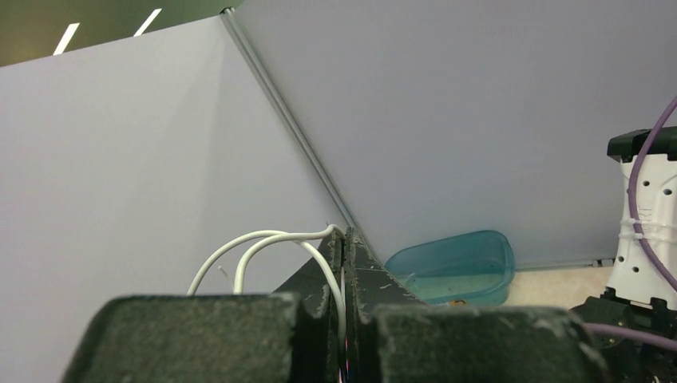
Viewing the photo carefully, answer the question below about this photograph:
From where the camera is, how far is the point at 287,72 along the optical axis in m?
0.987

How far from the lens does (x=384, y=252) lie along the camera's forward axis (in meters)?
1.187

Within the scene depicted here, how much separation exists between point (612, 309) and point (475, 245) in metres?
0.646

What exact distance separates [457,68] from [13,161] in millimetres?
856

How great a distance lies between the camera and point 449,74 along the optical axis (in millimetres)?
800

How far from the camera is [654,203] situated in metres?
0.397

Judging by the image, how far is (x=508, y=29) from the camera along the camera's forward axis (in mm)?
704

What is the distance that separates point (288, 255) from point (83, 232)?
473 millimetres

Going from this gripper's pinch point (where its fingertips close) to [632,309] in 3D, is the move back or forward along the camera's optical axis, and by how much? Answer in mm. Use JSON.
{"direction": "forward", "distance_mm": 240}

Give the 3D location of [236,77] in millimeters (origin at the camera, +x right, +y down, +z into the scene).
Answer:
(-293, -310, 936)

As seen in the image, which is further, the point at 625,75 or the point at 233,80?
the point at 233,80

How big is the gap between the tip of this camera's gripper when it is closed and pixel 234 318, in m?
0.117

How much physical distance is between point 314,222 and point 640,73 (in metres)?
0.828

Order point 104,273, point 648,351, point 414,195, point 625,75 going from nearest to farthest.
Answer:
point 648,351 < point 104,273 < point 625,75 < point 414,195

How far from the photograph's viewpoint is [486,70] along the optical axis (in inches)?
29.96

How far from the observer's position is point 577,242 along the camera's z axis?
86.9 centimetres

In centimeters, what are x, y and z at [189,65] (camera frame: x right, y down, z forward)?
(-37.4, -30.7, 83.0)

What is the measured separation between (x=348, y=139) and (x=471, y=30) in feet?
1.397

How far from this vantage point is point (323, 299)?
7.4 centimetres

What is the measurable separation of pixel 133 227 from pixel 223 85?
1.398ft

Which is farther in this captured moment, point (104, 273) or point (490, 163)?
point (490, 163)

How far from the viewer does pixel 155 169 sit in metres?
0.714

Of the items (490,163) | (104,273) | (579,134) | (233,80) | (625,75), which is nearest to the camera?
(104,273)

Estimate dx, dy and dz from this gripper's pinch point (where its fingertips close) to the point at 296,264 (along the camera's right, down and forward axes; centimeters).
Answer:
(-13.2, 18.3, 80.7)

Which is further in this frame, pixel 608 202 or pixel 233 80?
pixel 233 80

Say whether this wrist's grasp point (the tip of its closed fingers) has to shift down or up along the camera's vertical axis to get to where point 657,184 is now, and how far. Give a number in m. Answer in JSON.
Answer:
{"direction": "up", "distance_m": 0.027}

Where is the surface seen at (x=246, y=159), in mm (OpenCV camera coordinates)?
(-256, -83, 901)
